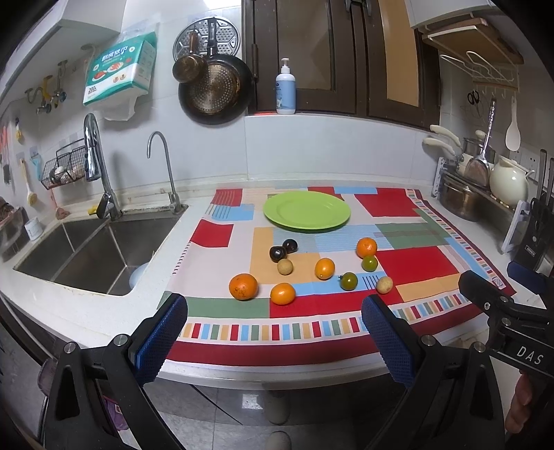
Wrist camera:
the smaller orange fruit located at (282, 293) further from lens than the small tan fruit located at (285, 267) No.
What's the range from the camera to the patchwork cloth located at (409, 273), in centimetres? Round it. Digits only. 33
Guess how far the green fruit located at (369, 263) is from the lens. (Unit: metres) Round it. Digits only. 0.34
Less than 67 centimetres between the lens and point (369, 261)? Yes.
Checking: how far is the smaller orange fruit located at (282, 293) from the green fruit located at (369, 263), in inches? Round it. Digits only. 6
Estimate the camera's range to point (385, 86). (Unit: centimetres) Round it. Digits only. 54
